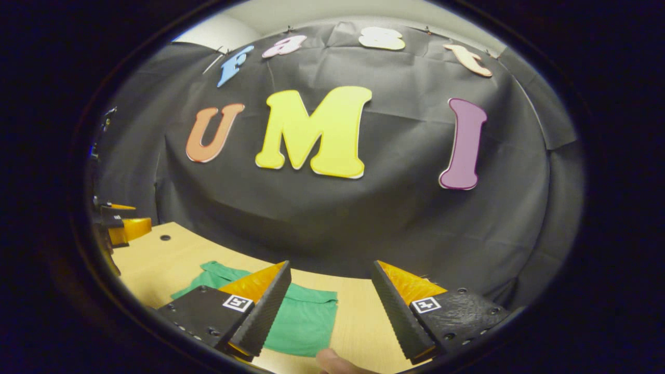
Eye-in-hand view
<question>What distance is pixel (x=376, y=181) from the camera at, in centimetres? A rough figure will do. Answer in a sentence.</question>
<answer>From where the picture was taken, pixel (x=376, y=181) is about 42 centimetres away.</answer>
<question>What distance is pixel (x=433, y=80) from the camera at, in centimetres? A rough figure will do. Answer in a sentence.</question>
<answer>Pixel (x=433, y=80) lies at roughly 36 centimetres from the camera.</answer>
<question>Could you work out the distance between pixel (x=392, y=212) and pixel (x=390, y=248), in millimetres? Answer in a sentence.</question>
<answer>Between pixel (x=392, y=212) and pixel (x=390, y=248), the distance is 130 millimetres.</answer>
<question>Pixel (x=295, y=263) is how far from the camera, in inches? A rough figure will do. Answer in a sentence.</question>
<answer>From the viewpoint of this photo, pixel (x=295, y=263) is 20 inches away.</answer>
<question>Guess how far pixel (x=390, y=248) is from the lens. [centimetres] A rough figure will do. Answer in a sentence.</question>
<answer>The distance from the camera to pixel (x=390, y=248) is 45 centimetres.</answer>
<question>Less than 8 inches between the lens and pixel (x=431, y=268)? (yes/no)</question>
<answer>No.</answer>
